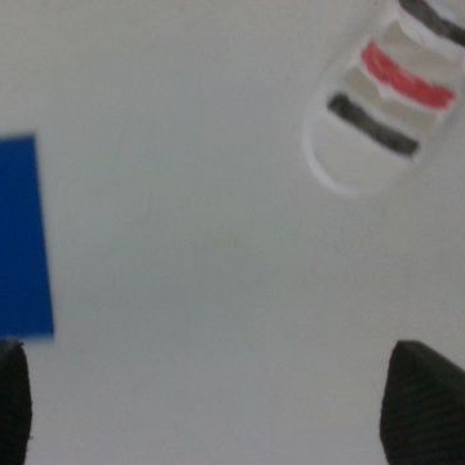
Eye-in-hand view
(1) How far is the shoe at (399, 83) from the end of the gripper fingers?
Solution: 16.2 centimetres.
